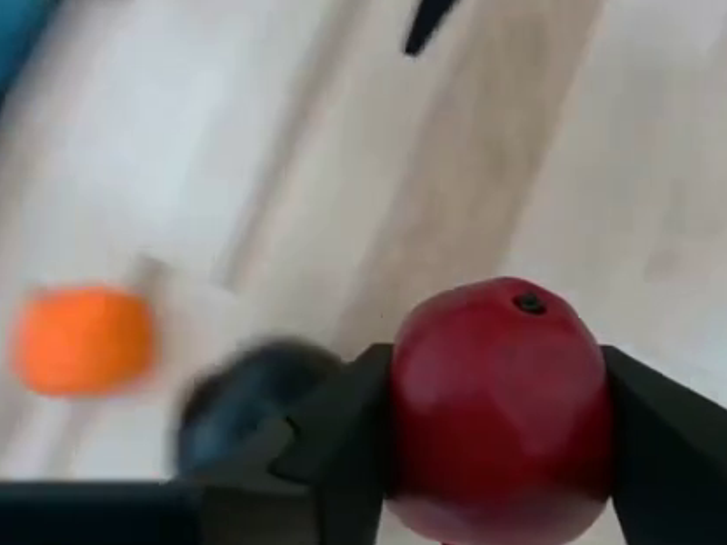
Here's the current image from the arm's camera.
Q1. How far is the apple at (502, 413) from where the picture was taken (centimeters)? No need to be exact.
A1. 8 centimeters.

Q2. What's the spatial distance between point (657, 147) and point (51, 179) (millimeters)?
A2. About 239 millimeters apart.

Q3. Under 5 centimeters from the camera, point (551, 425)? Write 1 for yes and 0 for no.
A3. 0

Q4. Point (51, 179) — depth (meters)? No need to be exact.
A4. It's roughly 0.25 meters from the lens.

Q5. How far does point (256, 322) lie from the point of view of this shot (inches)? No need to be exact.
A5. It's about 8 inches away.

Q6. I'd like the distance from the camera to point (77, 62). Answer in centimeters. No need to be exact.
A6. Around 27 centimeters.

